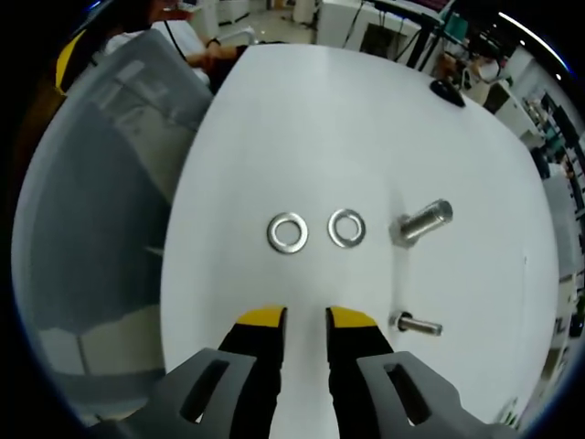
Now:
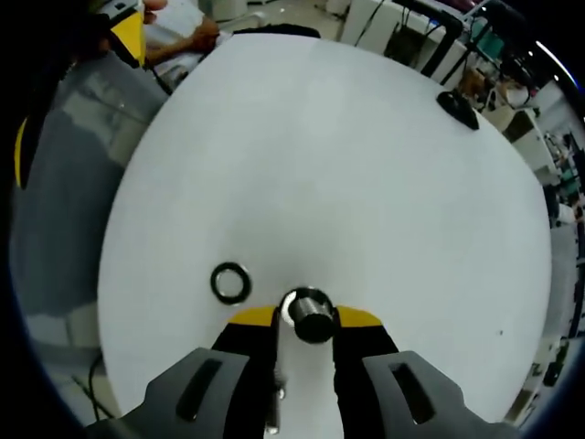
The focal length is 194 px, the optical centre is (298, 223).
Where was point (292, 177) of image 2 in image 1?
[367, 146]
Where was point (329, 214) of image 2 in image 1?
[398, 168]
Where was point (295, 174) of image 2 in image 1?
[367, 143]
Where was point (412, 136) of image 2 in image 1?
[425, 117]
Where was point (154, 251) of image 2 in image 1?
[257, 216]
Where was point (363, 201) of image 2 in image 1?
[414, 159]
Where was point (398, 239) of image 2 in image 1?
[442, 182]
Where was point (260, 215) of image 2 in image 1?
[355, 172]
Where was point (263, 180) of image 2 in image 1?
[348, 148]
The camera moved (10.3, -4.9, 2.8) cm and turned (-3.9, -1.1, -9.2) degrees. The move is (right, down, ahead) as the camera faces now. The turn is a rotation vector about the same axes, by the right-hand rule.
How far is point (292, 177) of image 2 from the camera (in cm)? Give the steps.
In image 1: (367, 146)
Lens distortion: too large to triangulate
Estimated depth ≈ 16.8 cm
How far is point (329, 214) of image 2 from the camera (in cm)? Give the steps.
In image 1: (398, 168)
Lens distortion: too large to triangulate
Estimated depth ≈ 16.2 cm
